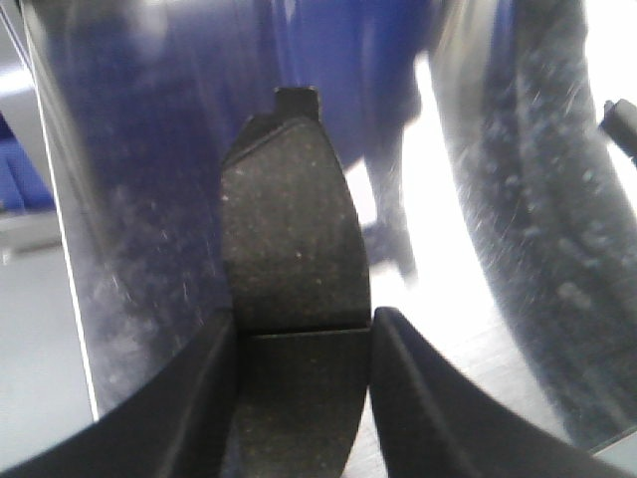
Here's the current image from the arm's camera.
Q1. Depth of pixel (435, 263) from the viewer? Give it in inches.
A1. 13.8 inches

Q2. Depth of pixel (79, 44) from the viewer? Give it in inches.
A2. 17.3 inches

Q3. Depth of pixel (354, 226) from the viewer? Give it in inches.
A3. 4.4 inches

